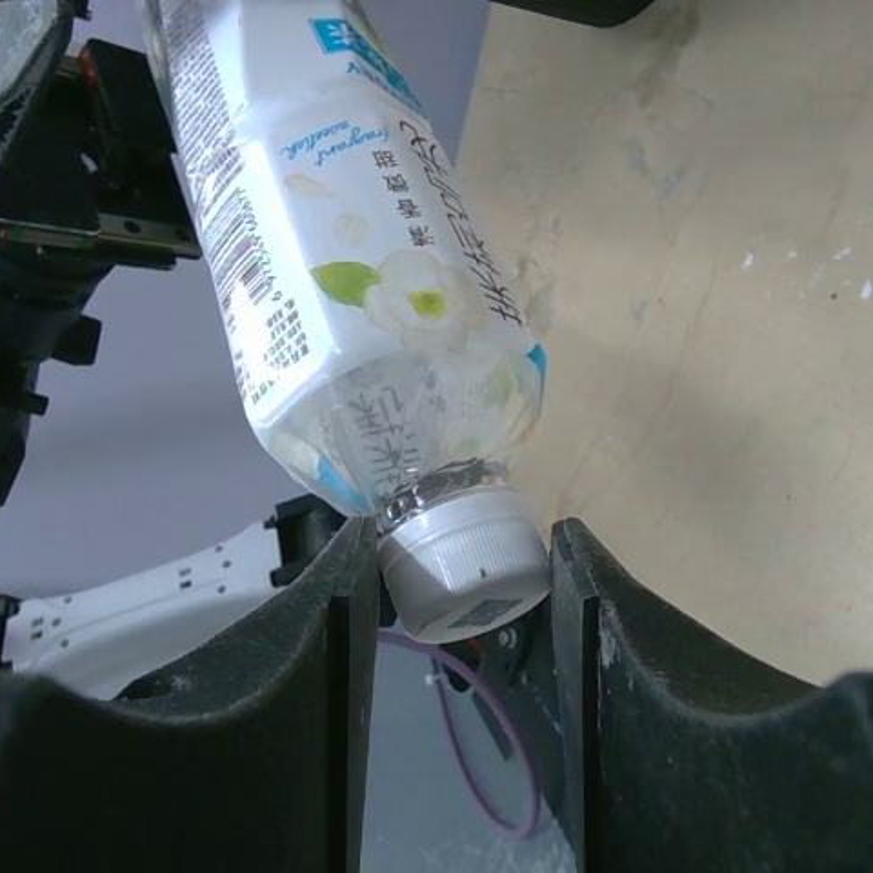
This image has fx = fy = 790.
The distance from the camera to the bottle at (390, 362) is 13.8 centimetres.
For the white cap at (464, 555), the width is 2.7 centimetres.
